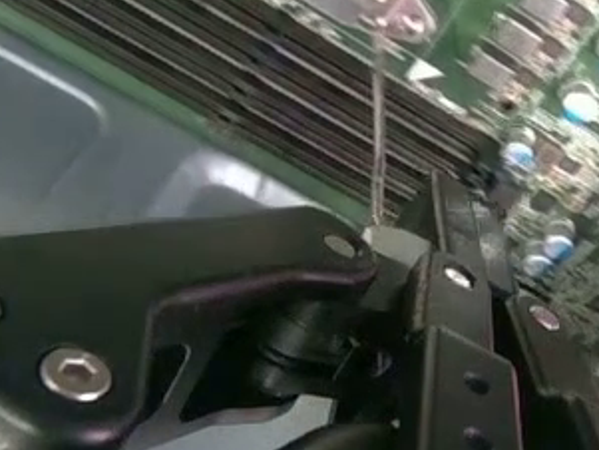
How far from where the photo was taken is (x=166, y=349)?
0.098 meters

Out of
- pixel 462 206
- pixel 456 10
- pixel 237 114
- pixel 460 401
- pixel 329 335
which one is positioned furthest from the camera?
pixel 237 114

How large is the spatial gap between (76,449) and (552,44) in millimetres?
161

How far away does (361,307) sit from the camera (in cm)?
11.3

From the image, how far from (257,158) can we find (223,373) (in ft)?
0.428

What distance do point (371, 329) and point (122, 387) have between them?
1.90 inches

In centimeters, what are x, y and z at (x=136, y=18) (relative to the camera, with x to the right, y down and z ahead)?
(-4.2, -5.4, 21.5)

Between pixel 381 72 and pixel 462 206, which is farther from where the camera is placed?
pixel 381 72

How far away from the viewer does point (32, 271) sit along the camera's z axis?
0.085m

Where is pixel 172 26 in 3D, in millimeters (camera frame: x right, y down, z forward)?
(-33, -52, 214)

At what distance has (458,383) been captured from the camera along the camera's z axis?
0.296 feet

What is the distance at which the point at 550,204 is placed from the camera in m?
0.221

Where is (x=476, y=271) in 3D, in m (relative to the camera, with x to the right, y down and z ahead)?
(0.029, 0.008, 0.126)

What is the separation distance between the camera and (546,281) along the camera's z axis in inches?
9.34

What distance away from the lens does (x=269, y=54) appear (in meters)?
0.213

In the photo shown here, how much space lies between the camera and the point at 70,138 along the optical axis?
0.216 metres

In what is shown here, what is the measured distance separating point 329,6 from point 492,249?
3.52 inches

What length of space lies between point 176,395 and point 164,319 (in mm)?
15

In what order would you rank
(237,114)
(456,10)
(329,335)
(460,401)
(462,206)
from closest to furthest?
(460,401) → (329,335) → (462,206) → (456,10) → (237,114)

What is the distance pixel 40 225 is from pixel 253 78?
2.65 inches

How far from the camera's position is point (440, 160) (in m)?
0.217

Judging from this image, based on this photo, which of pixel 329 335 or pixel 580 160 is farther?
pixel 580 160

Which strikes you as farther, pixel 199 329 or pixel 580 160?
pixel 580 160
